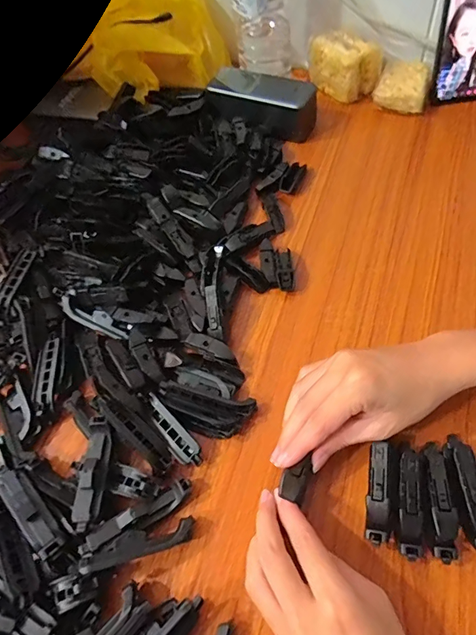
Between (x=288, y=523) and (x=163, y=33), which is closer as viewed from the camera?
(x=288, y=523)

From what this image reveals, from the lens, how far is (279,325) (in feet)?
1.228

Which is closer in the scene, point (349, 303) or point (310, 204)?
point (349, 303)

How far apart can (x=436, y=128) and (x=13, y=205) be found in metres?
0.503

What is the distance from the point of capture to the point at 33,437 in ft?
1.117

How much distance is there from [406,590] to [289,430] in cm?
12.4

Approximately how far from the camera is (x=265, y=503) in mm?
277

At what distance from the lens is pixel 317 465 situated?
0.280 meters

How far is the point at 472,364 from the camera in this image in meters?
0.264

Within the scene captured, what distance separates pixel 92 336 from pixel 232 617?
0.235 m

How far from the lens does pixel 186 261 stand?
0.410 m

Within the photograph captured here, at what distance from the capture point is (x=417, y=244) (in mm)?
400

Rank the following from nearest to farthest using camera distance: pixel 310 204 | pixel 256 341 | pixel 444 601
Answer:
1. pixel 444 601
2. pixel 256 341
3. pixel 310 204

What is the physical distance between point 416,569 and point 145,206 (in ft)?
1.310

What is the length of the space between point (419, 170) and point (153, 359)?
37.0cm

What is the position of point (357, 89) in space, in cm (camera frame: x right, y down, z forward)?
(15.8, -30.0, 52.5)

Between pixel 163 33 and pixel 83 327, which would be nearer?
pixel 83 327

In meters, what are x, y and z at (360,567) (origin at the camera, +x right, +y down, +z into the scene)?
(0.082, 0.166, 0.268)

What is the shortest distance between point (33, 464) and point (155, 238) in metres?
0.220

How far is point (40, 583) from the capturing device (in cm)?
27.3

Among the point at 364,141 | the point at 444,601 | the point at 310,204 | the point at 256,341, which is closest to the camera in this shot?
the point at 444,601

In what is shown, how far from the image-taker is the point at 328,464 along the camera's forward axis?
0.302 m

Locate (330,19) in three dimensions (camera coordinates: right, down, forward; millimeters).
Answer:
(127, -403, 544)
